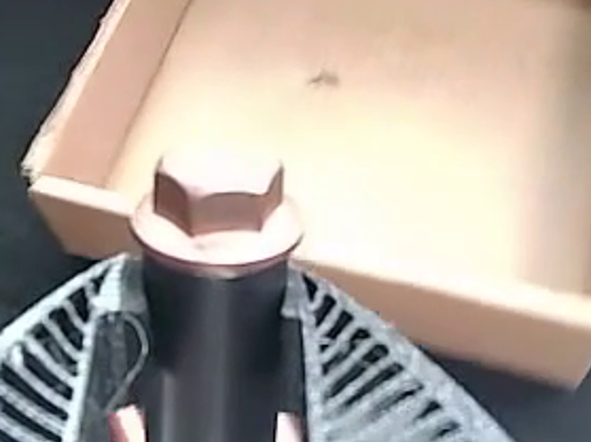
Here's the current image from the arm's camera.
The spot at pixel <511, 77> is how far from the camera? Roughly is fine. 30 centimeters.
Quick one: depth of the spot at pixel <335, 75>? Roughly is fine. 30 centimeters.
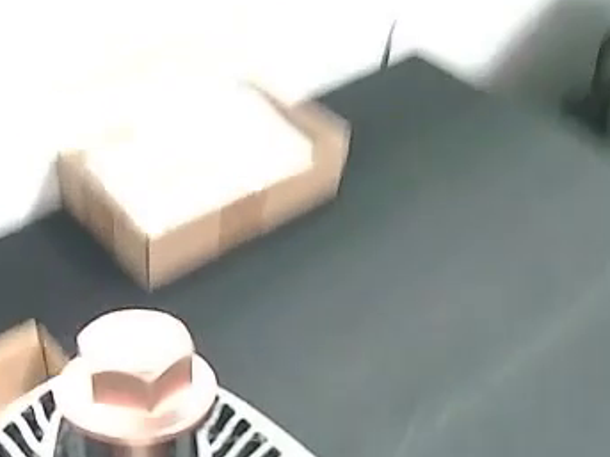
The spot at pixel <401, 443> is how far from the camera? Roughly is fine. 54 centimeters.
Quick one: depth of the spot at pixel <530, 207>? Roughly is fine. 79 centimeters.
